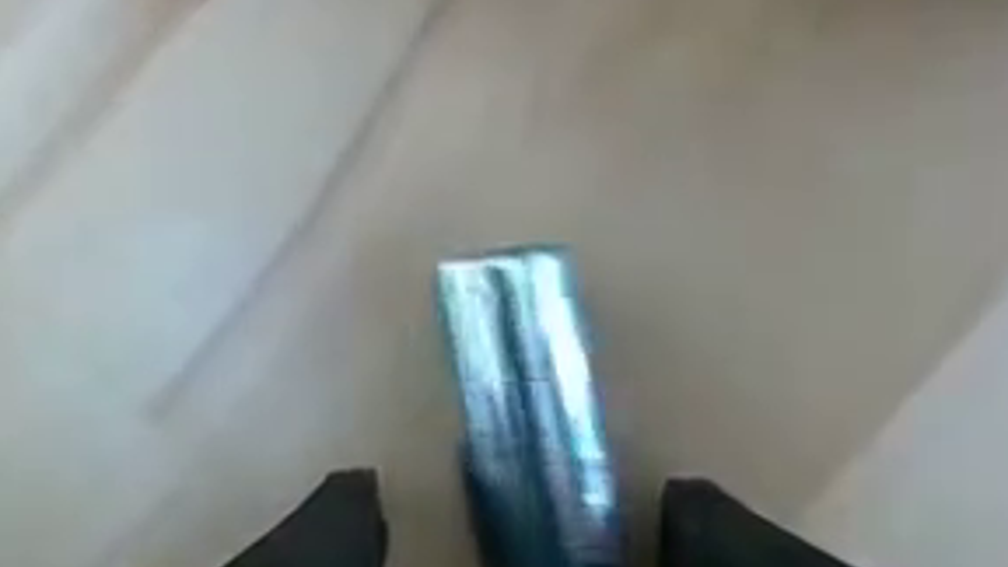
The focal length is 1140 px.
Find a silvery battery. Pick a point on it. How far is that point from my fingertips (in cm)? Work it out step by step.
Where the fingertips would meet: at (525, 549), depth ≈ 11.0 cm
Silvery battery: at (523, 498), depth ≈ 9.4 cm
Ahead = object depth - fingertip depth = 9.4 - 11.0 = -1.6 cm
Right of the fingertips ≈ -0.2 cm
Down from the fingertips ≈ -0.7 cm
Straight-line distance = √(ahead² + right² + down²) = √((-1.6)² + (-0.2)² + (-0.7)²) = 1.8 cm
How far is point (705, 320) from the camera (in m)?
0.098
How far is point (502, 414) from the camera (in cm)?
9.4
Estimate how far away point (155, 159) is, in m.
0.097
